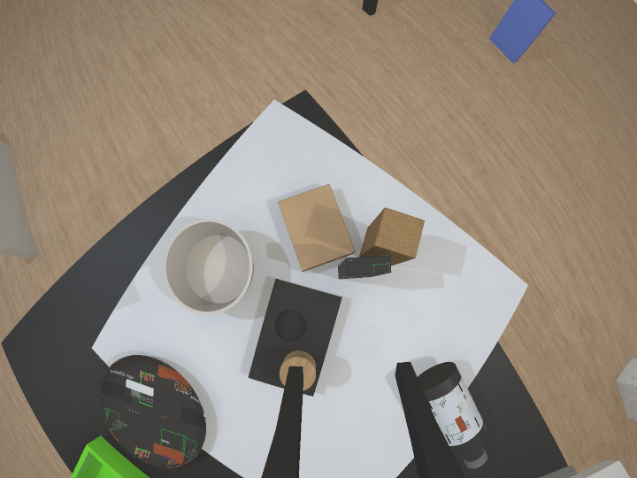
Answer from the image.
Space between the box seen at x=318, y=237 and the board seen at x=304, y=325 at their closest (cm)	1.6
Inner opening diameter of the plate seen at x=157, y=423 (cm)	15.6
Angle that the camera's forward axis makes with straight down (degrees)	9
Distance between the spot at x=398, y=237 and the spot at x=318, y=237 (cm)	10.6
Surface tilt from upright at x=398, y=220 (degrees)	90
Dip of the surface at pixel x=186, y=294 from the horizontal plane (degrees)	81
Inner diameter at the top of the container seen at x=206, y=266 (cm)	9.5
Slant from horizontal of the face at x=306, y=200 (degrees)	0
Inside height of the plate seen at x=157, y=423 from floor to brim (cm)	1.1
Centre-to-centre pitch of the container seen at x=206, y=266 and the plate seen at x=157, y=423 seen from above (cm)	21.1
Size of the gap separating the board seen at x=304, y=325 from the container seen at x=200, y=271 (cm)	2.5
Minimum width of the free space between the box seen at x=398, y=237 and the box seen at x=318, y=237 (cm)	0.7
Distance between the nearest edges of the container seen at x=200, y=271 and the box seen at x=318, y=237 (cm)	4.6
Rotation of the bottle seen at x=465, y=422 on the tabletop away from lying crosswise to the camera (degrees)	61
